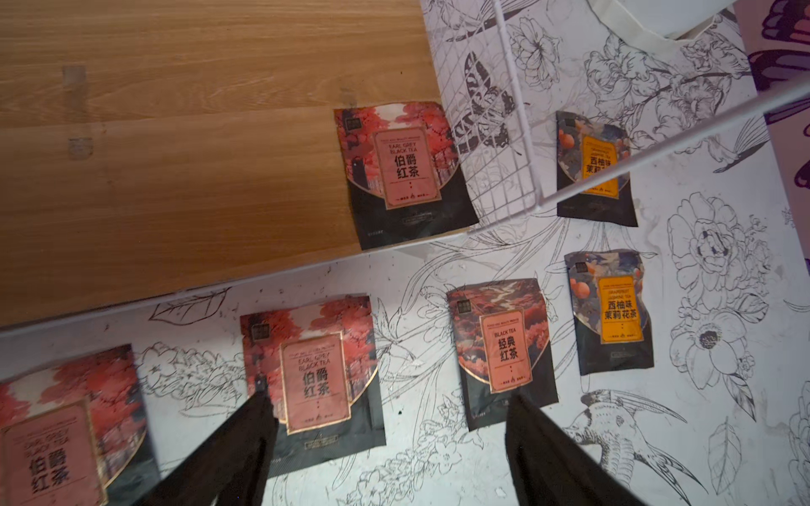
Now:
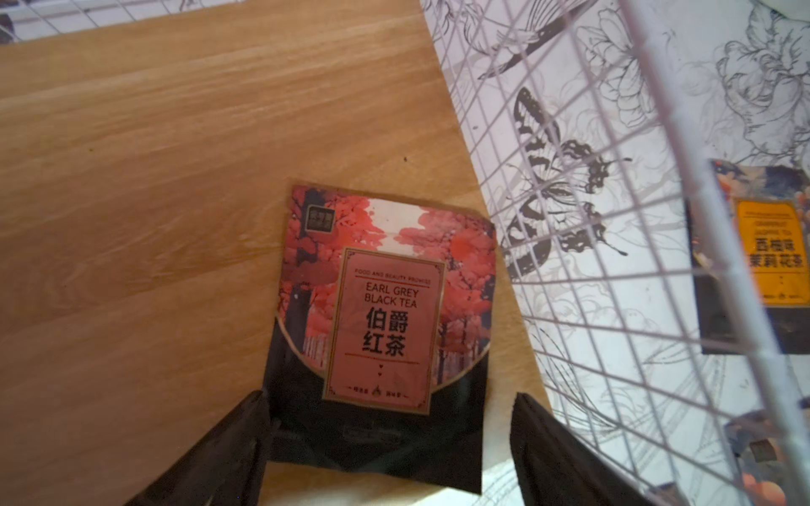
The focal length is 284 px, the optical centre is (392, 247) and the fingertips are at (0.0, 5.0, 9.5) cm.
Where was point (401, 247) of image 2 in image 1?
[399, 124]
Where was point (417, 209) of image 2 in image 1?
[401, 105]
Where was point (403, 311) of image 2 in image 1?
[411, 154]
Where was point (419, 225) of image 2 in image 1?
[404, 113]
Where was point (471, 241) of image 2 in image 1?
[432, 113]
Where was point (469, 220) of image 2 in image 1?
[428, 104]
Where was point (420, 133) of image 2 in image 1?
[411, 60]
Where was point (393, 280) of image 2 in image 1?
[401, 141]
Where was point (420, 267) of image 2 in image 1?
[412, 131]
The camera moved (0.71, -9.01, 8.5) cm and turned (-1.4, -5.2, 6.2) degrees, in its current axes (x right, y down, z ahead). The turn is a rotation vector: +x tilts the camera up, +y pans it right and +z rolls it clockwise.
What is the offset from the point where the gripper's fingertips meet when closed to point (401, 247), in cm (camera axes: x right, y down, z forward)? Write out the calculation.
Match in image 1: (399, 124)
Lens distortion: small, but non-square pixels can throw off triangulation
Depth by eye ≈ 10.4 cm
Right of the camera = (x − centre x) × depth / focal length = (401 − 392) × 10.4 / 284 = 0.3 cm
Down from the camera = (y − centre y) × depth / focal length = (247 − 247) × 10.4 / 284 = 0.0 cm
Offset = (right, down, depth) − fingertips = (0.3, 0.0, 10.4) − (0.0, 5.0, 9.5) = (0.3, -5.0, 0.9) cm
Between the fingers? no
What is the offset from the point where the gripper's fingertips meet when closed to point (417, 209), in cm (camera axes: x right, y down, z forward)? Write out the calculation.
Match in image 1: (401, 105)
Lens distortion: small, but non-square pixels can throw off triangulation
Depth by eye ≈ 10.8 cm
Right of the camera = (x − centre x) × depth / focal length = (417 − 392) × 10.8 / 284 = 1.0 cm
Down from the camera = (y − centre y) × depth / focal length = (209 − 247) × 10.8 / 284 = -1.4 cm
Offset = (right, down, depth) − fingertips = (1.0, -1.4, 10.8) − (0.0, 5.0, 9.5) = (1.0, -6.4, 1.3) cm
Between the fingers? no
